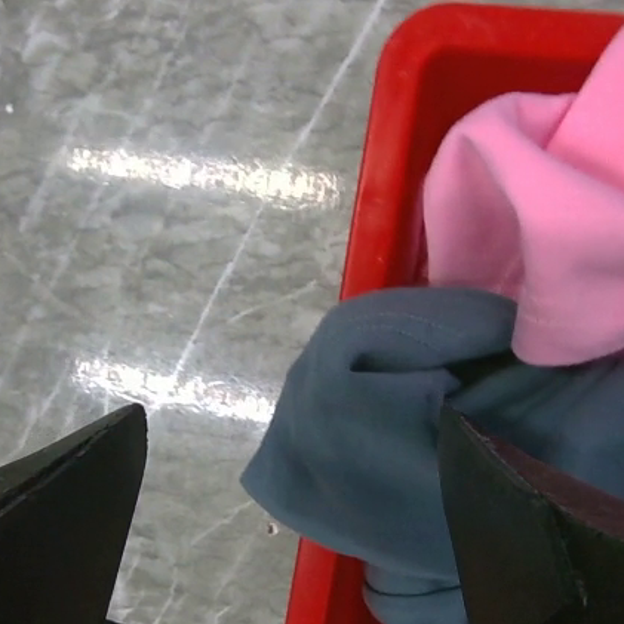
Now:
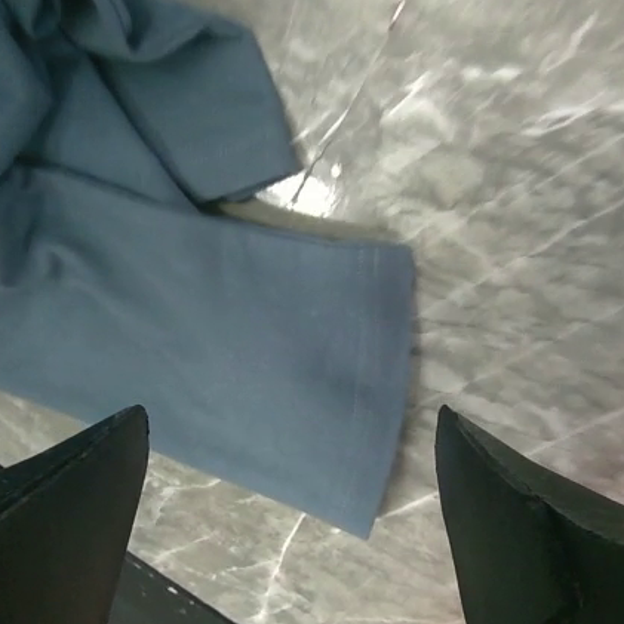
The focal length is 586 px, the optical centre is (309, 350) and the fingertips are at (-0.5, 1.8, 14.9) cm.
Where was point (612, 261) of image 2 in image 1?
[203, 68]
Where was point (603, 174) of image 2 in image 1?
[165, 16]
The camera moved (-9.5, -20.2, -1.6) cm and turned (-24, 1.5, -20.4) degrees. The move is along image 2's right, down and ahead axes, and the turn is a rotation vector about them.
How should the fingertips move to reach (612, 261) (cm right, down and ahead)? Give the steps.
Same point in image 1: (203, 68)
Lens distortion: small
Corrected for the turn = (203, 68) rotated by (24, -1.5, 20.4) degrees = (345, -374)
Shift in y = -374 − 261 = -635 px
Pixels from centre = -374 − 350 = -724 px
Depth = (focal length × move down − pixels from centre × move ahead) ÷ shift = (586 × (-20.2) − (-724) × (-1.6)) ÷ (-635) = (-11837.2 − 1158.4) ÷ (-635) = -12995.6 ÷ (-635) = 20.5 cm
Right of the camera = (x − centre x) × depth ÷ focal length = (612 − 309) × 20.5 ÷ 586 = 10.6 cm
Down from the camera = (y − centre y) × depth ÷ focal length = (261 − 350) × 20.5 ÷ 586 = -3.1 cm
Offset = (right, down, depth) − fingertips = (10.6, -3.1, 20.5) − (-0.5, 1.8, 14.9) = (11.1, -4.9, 5.6) cm
Between the fingers? no
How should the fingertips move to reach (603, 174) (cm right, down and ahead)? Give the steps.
Same point in image 1: (165, 16)
Lens distortion: small
Corrected for the turn = (165, 16) rotated by (24, -1.5, 20.4) degrees = (321, -504)
Shift in y = -504 − 174 = -678 px
Pixels from centre = -504 − 350 = -854 px
Depth = (focal length × move down − pixels from centre × move ahead) ÷ shift = (586 × (-20.2) − (-854) × (-1.6)) ÷ (-678) = (-11837.2 − 1366.4) ÷ (-678) = -13203.6 ÷ (-678) = 19.5 cm
Right of the camera = (x − centre x) × depth ÷ focal length = (603 − 309) × 19.5 ÷ 586 = 9.8 cm
Down from the camera = (y − centre y) × depth ÷ focal length = (174 − 350) × 19.5 ÷ 586 = -5.9 cm
Offset = (right, down, depth) − fingertips = (9.8, -5.9, 19.5) − (-0.5, 1.8, 14.9) = (10.3, -7.7, 4.6) cm
Between the fingers? no
